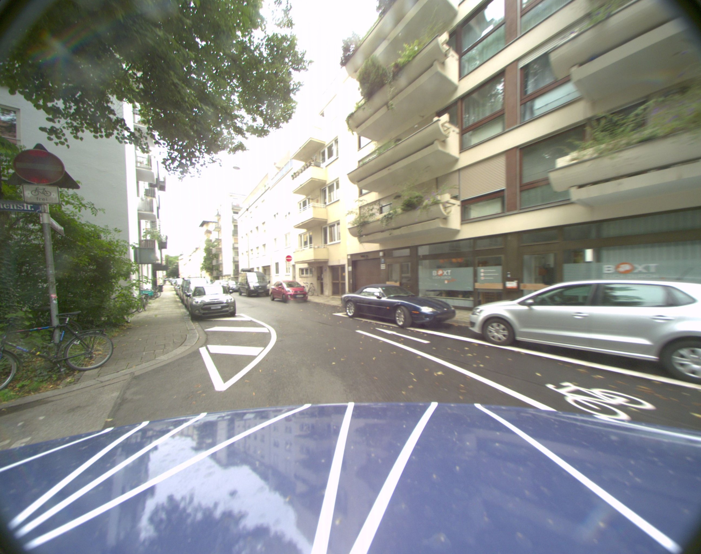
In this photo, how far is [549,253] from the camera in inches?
289

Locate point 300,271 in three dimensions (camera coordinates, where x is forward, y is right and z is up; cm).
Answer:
(2214, -458, 70)

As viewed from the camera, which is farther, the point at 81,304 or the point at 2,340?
the point at 81,304

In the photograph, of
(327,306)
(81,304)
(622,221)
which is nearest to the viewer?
(622,221)

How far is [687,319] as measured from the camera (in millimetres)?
3396

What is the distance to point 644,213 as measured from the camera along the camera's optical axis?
579 centimetres

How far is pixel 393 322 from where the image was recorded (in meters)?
7.61

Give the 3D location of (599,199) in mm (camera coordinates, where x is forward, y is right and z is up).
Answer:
(5418, 5450, 1766)

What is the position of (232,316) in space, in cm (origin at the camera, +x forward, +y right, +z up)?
(1063, -514, -156)

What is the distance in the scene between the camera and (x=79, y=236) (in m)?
6.21

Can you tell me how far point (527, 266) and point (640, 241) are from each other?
269cm

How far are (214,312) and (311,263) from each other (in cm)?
965

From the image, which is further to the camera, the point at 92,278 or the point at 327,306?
the point at 327,306

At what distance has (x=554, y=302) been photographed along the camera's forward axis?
5556 millimetres

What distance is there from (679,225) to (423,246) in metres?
6.88

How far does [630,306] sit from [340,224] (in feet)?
46.3

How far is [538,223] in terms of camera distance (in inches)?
295

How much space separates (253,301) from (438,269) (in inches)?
524

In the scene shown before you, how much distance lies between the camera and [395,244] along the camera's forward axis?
12372 millimetres

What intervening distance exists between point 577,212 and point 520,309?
4.04 metres

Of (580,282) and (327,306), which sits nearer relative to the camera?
(580,282)

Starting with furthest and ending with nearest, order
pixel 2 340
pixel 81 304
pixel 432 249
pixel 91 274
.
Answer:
pixel 432 249 > pixel 91 274 > pixel 81 304 > pixel 2 340

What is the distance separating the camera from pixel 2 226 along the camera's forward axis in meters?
4.23
